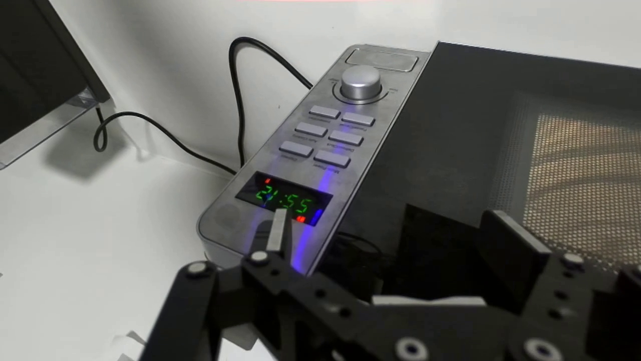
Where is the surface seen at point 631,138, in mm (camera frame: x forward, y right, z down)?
(216, 199, -26)

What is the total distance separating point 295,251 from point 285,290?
8.8cm

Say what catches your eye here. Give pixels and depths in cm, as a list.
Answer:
- control panel (310, 170): 21.8 cm
- door (451, 145): 22.7 cm

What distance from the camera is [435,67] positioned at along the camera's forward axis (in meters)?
0.29

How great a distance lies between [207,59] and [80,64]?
11.96 inches

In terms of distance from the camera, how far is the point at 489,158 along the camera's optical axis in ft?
0.71

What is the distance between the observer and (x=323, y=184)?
0.21m

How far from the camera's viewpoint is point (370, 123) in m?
0.24

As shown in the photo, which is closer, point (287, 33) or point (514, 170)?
point (514, 170)

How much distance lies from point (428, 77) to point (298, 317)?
0.805ft

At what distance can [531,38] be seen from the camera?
276mm

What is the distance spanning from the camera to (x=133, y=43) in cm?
51.9

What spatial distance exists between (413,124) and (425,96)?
3.6cm

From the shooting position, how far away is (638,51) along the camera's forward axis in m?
0.25

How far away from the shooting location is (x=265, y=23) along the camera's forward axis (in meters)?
0.39

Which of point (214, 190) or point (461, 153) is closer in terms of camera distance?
point (461, 153)

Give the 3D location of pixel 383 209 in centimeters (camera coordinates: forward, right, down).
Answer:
(19.8, 3.9, 1.7)

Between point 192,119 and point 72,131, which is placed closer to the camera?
point 192,119
